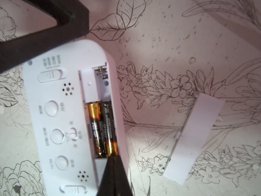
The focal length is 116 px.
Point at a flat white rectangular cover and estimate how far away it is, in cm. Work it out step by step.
Position in the image: (194, 136)
Edge pixels: (173, 180), (212, 96)
Span in the image = √((212 − 173)² + (180 − 96)²) = 93 px
Actual span ≈ 9.5 cm
Distance = focal length × actual span ÷ span in the image = 116 × 9.5 ÷ 93 = 11.8 cm
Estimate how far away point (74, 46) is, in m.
0.087
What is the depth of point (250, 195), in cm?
12.2
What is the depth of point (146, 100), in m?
0.129
